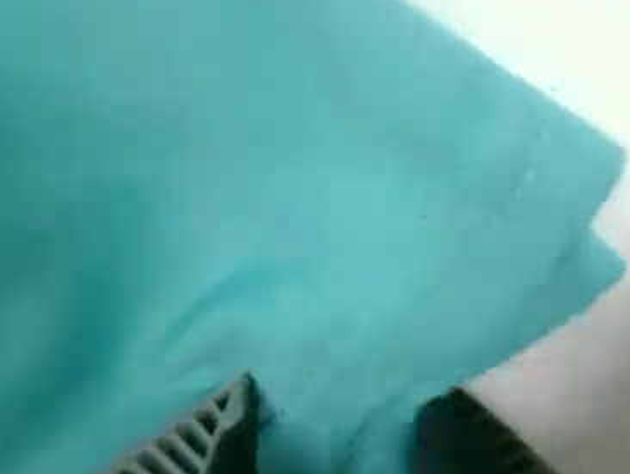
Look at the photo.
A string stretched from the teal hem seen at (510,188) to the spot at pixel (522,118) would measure 1 centimeter.
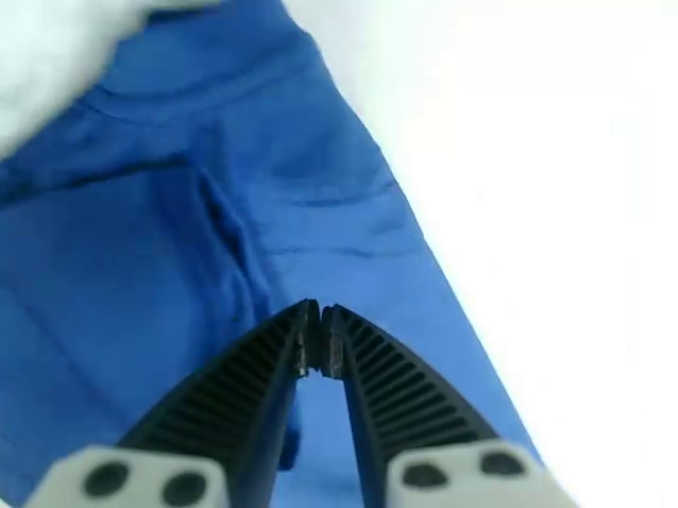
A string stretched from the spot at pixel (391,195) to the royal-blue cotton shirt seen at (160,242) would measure 9 centimeters.
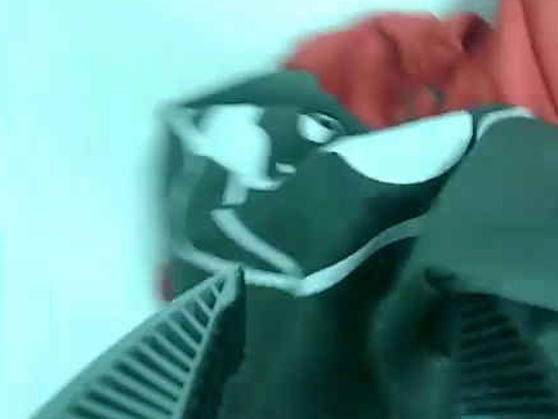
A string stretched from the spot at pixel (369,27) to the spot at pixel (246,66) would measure 6 centimeters.
